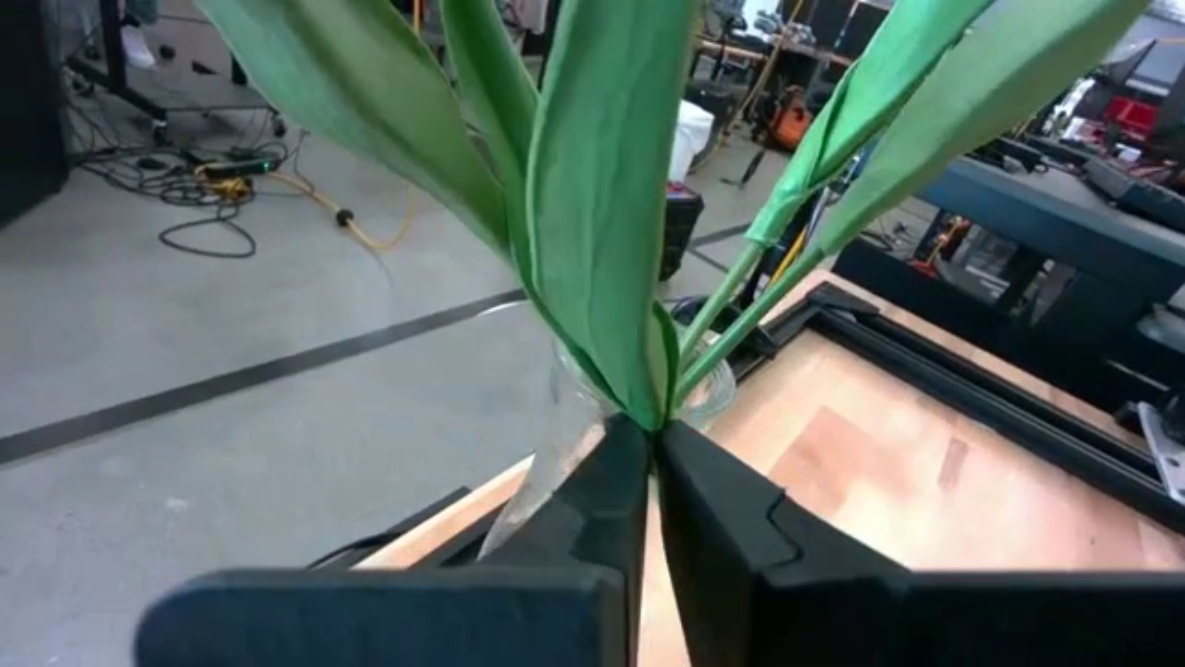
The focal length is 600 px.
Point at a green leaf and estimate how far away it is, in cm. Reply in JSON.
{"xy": [1047, 37], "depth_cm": 10.0}
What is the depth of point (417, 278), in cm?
204.6
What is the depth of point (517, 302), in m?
2.10
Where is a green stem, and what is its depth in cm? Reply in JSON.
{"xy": [706, 367], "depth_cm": 14.1}
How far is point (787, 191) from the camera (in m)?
0.14
